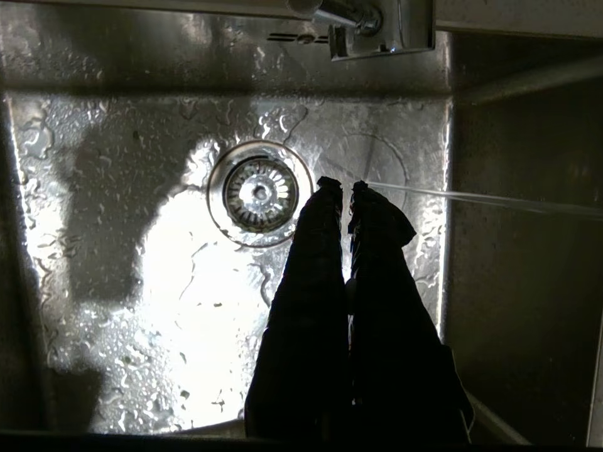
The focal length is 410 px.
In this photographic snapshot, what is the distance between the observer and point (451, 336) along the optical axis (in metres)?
0.510

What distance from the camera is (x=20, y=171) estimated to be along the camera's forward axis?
381mm

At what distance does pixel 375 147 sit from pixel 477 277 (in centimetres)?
18.8

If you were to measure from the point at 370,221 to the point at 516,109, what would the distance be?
0.340 metres

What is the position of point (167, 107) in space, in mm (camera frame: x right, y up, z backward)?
(-133, 117, -405)

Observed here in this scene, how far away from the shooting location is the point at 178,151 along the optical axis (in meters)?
0.416

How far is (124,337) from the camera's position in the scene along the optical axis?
44.0 centimetres

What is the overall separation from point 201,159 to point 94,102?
111mm

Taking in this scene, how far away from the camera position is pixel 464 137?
445 mm

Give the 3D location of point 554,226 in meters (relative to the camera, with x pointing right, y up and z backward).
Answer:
(0.227, 0.000, -0.363)

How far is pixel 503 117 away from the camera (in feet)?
1.291

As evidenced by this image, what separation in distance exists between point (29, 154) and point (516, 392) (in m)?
0.543

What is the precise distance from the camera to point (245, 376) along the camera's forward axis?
0.484 m

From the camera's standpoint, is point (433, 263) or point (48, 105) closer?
point (48, 105)

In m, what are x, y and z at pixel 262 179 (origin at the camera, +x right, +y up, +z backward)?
(-0.042, 0.051, -0.446)

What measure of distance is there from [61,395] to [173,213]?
234 mm

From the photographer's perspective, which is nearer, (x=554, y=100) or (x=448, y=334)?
(x=554, y=100)

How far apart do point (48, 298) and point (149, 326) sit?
10.3 centimetres

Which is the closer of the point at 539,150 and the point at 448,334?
the point at 539,150

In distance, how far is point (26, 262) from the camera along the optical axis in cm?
39.3

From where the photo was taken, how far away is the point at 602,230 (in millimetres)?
328
